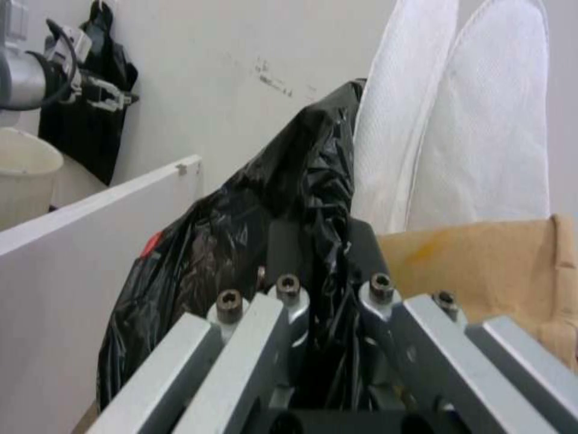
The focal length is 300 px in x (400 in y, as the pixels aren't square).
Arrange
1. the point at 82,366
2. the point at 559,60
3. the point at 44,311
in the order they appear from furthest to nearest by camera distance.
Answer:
the point at 559,60
the point at 82,366
the point at 44,311

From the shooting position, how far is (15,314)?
345 millimetres

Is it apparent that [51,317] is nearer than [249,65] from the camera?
Yes

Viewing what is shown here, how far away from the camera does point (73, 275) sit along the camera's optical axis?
0.435m

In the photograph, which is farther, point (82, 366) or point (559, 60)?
point (559, 60)

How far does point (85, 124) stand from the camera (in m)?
0.876

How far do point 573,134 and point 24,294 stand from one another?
1278 mm

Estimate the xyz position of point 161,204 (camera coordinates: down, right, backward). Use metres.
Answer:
(-0.021, -0.305, -0.693)

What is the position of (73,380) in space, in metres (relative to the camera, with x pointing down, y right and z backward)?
(0.223, -0.391, -0.521)

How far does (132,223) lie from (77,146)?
49.5 cm

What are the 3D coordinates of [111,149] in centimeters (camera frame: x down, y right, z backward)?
(-15.5, -55.4, -90.3)

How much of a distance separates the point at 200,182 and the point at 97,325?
1.542ft

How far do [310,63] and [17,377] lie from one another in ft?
2.724

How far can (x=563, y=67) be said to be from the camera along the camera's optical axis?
80.6 cm

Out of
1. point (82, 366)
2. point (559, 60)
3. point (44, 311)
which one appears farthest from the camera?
point (559, 60)

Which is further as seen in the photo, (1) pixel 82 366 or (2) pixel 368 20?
(2) pixel 368 20

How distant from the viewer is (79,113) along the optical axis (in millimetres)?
863

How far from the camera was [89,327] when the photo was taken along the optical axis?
525 millimetres

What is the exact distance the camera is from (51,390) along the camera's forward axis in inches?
18.31

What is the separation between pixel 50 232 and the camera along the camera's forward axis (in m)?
0.358

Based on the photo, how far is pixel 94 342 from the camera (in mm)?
566

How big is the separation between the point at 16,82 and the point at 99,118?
0.457 metres

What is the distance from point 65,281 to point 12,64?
0.265m
